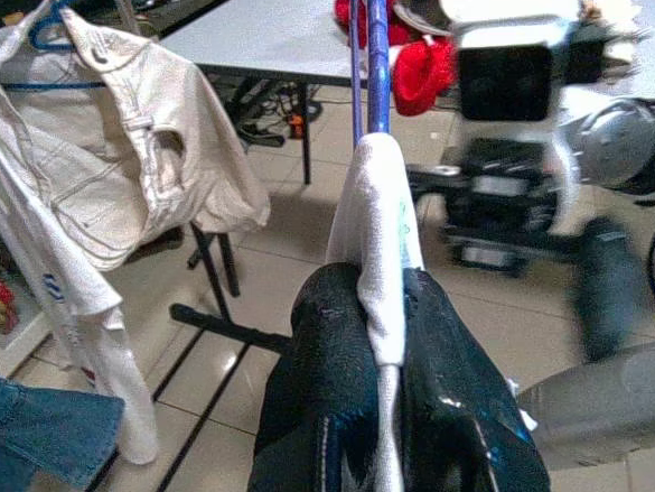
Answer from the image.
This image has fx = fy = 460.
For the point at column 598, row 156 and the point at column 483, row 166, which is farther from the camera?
point at column 598, row 156

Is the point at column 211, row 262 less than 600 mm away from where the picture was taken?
No

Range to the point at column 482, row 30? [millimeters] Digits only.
183

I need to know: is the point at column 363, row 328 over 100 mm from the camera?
No

